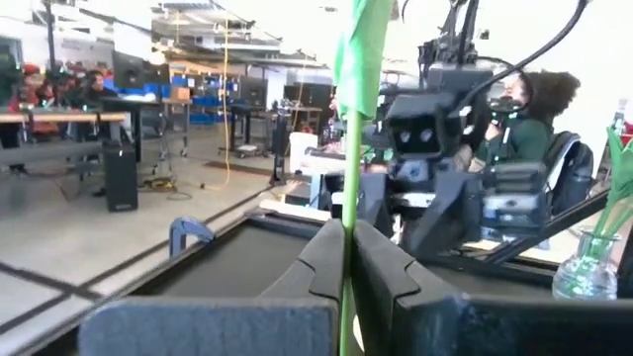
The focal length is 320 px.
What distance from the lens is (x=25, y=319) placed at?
1.54m

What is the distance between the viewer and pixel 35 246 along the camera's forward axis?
2229 mm

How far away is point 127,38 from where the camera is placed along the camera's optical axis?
432.0 cm

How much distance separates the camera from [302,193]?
238.9cm

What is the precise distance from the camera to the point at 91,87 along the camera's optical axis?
11.270ft

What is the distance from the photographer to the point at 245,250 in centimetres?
59.4

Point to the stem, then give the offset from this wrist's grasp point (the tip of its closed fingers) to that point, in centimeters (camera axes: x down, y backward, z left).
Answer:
(348,237), offset (-0.2, 1.6, 0.1)

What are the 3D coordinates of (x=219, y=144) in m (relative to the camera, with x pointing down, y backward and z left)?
(-0.623, -5.564, 1.726)

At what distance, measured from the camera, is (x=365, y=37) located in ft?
0.30

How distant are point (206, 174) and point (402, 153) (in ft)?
15.41

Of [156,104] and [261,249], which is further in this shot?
[156,104]

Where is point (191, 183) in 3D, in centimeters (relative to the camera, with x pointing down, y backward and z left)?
(3.5, -415.0, 164.8)

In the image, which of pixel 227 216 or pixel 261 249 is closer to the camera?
pixel 261 249

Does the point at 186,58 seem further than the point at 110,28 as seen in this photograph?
Yes

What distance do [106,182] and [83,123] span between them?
0.83 metres

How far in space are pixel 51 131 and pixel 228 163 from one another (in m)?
2.41

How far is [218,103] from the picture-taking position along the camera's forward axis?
521.2 centimetres

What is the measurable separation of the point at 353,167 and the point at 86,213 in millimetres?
3550
